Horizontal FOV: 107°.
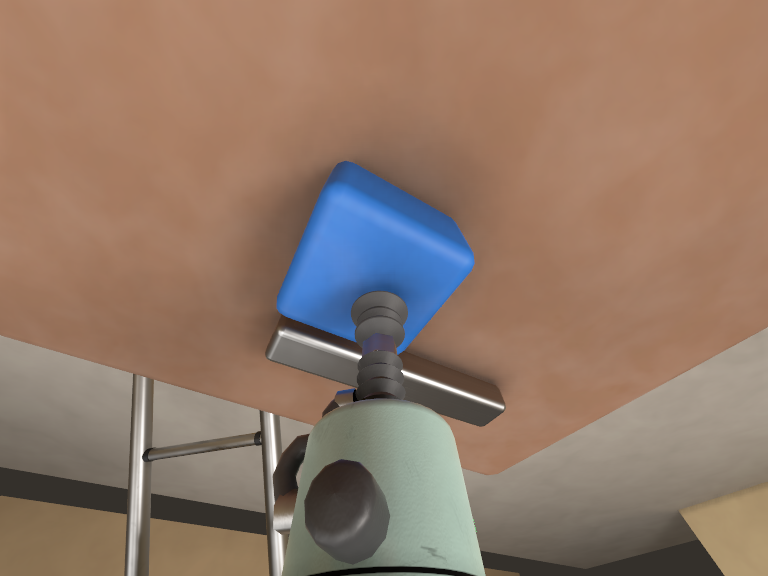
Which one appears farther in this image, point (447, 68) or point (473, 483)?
point (473, 483)

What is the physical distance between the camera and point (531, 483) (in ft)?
7.602

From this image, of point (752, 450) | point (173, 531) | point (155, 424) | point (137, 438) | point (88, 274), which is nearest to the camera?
point (88, 274)

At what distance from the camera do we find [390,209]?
116 mm

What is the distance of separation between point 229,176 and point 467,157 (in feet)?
0.415

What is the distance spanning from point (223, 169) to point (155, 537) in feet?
12.570

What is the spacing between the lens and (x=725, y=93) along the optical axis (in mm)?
135

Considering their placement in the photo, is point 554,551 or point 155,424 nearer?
point 155,424

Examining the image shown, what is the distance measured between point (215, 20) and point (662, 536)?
532.4 centimetres

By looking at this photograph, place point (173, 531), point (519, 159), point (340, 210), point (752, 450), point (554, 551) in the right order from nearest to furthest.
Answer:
point (340, 210)
point (519, 159)
point (752, 450)
point (173, 531)
point (554, 551)

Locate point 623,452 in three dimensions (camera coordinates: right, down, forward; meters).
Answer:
(1.714, 1.177, 2.038)

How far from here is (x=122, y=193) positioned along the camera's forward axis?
0.512 ft

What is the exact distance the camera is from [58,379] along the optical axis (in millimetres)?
1467

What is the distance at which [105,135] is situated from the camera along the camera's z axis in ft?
0.459

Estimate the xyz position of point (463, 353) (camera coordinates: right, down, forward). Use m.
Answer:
(0.066, 0.054, 0.235)

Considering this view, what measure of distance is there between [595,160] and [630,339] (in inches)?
6.29

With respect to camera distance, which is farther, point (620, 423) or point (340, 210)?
point (620, 423)

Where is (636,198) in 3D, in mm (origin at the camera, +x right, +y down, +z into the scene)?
(144, -51, 163)

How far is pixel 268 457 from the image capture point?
764 millimetres

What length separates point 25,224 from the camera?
6.50 inches

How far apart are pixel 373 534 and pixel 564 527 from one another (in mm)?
4259

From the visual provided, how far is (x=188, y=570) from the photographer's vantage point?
249.9cm

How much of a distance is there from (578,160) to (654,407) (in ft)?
7.621
